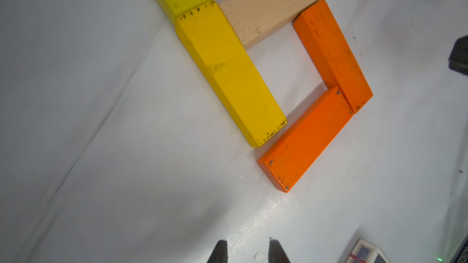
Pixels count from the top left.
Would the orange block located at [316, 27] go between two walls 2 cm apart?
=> no
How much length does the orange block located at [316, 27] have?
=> 8.6 cm
